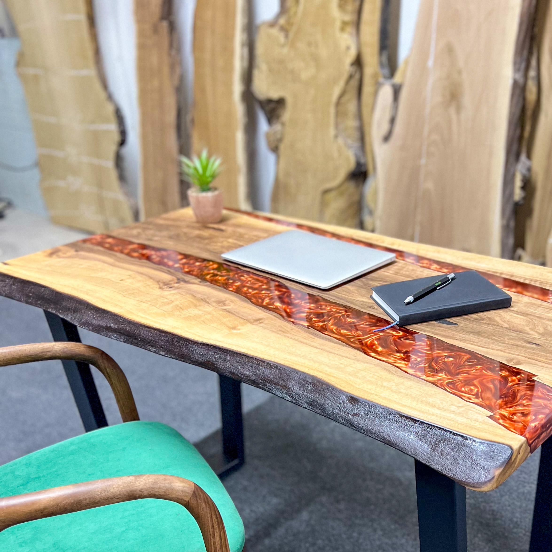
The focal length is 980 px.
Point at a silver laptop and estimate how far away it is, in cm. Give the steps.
Pixel: (309, 258)
Edge pixels: (222, 254), (390, 261)
Size in pixels = sqrt((390 - 222)^2 + (261 - 254)^2) = 168 px
Actual size: about 33.8 cm
Distance = focal length * actual size / size in pixels = 980 * 33.8 / 168 = 197.2 cm
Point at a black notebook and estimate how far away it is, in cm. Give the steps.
Pixel: (440, 299)
Edge pixels: (377, 302), (509, 295)
Size in pixels = sqrt((509 - 377)^2 + (302 - 295)^2) = 132 px
Actual size: about 23.6 cm
Distance = focal length * actual size / size in pixels = 980 * 23.6 / 132 = 175.2 cm
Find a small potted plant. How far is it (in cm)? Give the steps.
Pixel: (204, 187)
Edge pixels: (202, 151), (209, 222)
Size in pixels = sqrt((209 - 202)^2 + (222 - 151)^2) = 71 px
Actual size: about 16.1 cm
Distance = focal length * actual size / size in pixels = 980 * 16.1 / 71 = 222.2 cm
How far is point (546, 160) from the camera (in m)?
2.89
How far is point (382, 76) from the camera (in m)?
3.03
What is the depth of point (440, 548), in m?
1.59
